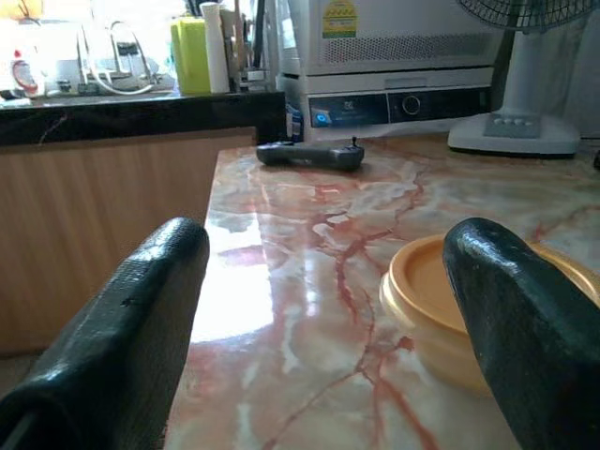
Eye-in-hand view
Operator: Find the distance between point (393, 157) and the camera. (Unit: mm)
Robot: Around 582 millimetres
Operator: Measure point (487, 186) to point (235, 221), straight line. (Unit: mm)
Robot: Around 308 millimetres
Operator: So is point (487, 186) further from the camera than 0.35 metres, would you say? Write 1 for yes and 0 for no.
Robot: 1
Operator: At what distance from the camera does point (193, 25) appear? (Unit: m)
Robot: Around 0.788 metres
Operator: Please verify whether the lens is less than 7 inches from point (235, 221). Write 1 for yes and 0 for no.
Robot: 0
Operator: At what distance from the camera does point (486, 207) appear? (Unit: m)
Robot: Around 0.401 metres
